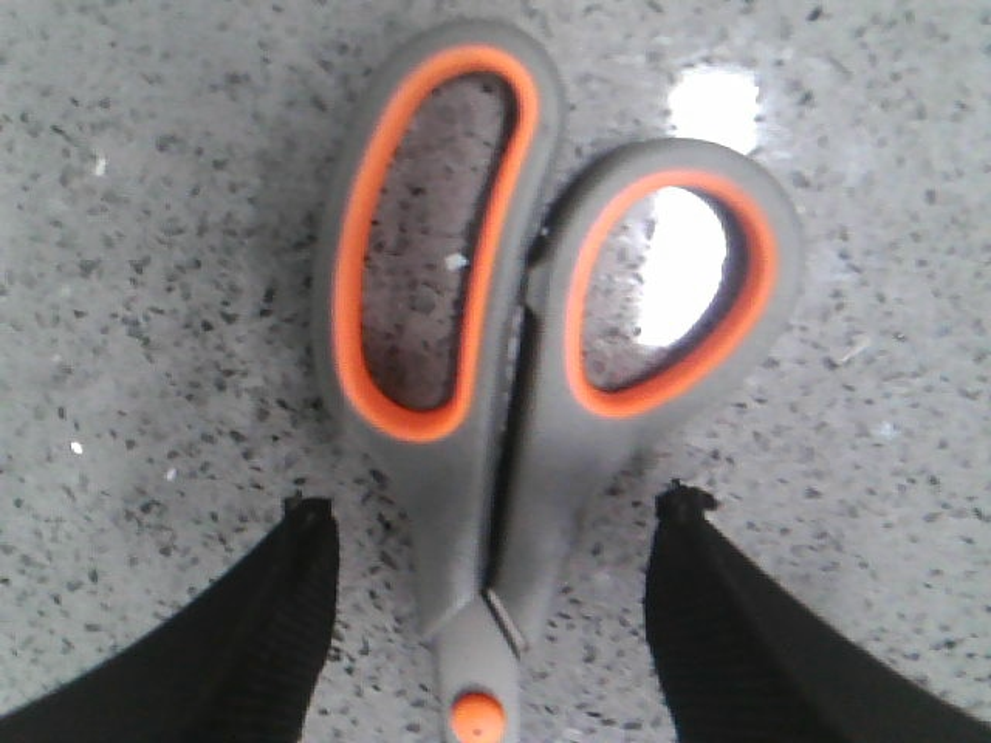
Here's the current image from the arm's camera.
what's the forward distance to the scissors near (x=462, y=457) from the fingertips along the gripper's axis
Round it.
About 0.02m.
